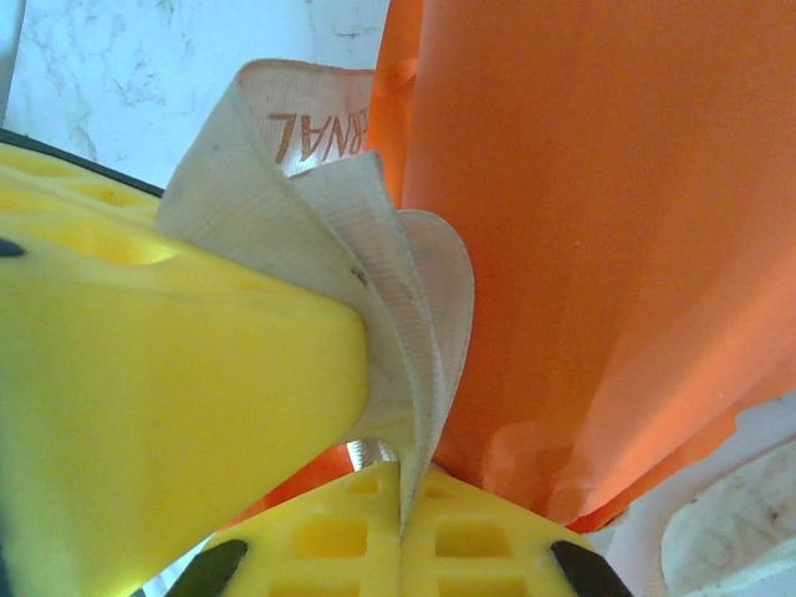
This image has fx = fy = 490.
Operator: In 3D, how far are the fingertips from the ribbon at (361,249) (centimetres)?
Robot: Approx. 5.3 centimetres
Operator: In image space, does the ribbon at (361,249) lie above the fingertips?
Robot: Yes
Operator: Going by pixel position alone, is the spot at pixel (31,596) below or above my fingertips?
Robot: Below
